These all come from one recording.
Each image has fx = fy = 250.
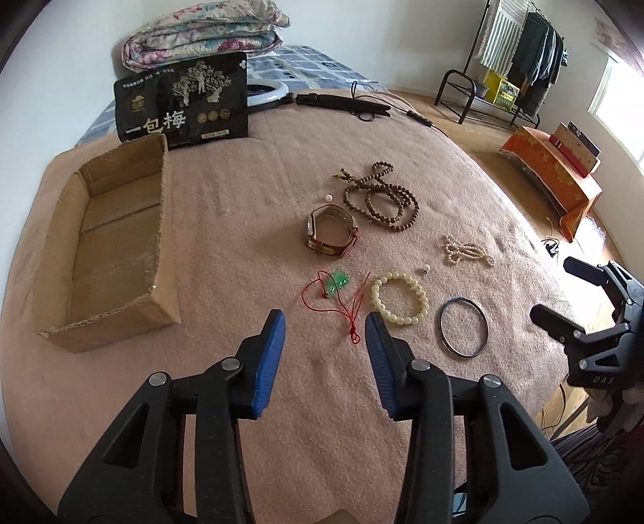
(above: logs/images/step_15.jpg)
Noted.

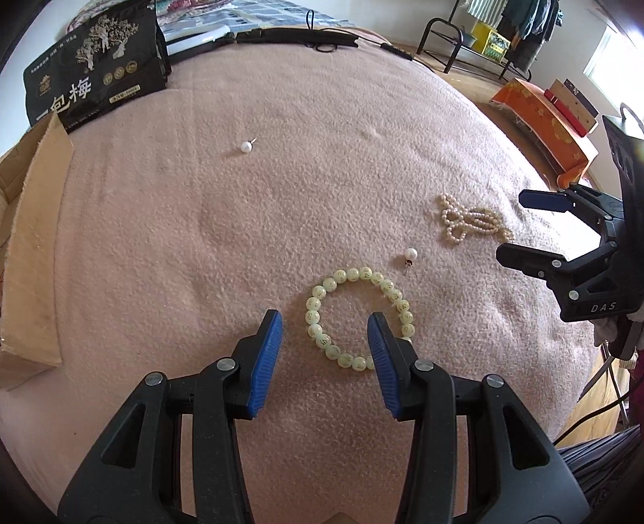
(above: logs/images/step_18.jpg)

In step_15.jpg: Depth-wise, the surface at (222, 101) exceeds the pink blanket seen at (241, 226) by 2.1 inches.
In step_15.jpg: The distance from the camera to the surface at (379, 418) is 6.8 inches.
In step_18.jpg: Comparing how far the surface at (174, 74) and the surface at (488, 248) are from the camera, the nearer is the surface at (488, 248).
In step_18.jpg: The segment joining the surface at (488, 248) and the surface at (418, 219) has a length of 2.7 inches.
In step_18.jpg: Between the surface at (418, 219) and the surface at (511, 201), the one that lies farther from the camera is the surface at (511, 201).
